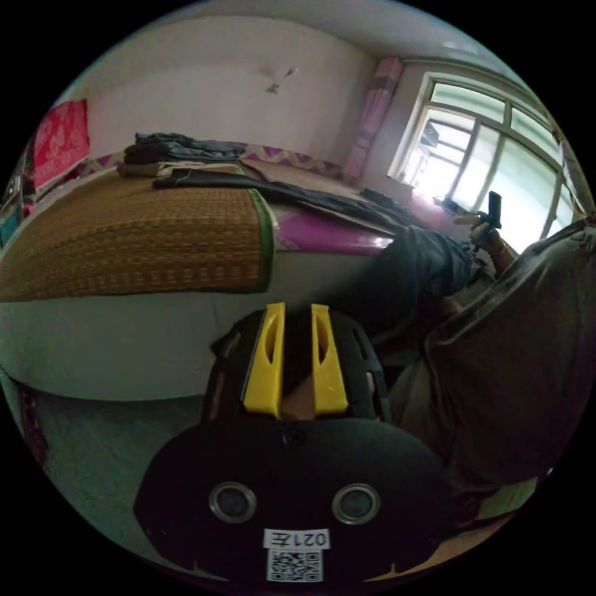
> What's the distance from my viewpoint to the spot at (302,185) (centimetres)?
Approximately 55.5 cm.
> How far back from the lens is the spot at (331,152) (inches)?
Maybe 71.0 in.
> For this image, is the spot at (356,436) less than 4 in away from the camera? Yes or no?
Yes
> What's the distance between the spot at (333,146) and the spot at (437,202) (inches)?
59.3 in
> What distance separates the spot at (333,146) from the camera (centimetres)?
It's about 173.8 cm away.
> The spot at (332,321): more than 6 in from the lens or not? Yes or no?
No
